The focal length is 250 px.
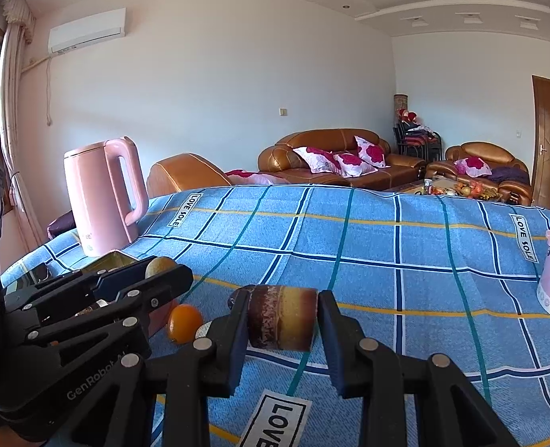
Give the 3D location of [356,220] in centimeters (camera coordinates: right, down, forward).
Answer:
(12.1, -0.5, 35.2)

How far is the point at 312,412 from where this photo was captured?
131mm

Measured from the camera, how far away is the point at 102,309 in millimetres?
89

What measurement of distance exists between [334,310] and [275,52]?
10.140 feet

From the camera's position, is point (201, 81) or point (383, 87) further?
point (383, 87)

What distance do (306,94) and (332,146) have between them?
0.772m

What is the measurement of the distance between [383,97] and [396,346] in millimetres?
4383

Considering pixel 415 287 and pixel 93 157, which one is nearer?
pixel 415 287

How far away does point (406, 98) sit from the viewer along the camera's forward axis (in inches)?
138.94

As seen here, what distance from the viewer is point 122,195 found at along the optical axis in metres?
0.417

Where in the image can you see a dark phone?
(36, 274)

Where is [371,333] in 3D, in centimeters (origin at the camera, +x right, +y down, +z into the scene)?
(8.5, 9.8, 19.1)

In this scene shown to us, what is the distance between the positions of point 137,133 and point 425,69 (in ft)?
14.334

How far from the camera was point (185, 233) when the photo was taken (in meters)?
0.418

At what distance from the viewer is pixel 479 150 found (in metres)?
2.441

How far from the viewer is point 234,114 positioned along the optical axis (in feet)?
7.856

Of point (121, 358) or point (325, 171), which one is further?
point (325, 171)

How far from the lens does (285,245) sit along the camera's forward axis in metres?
0.343
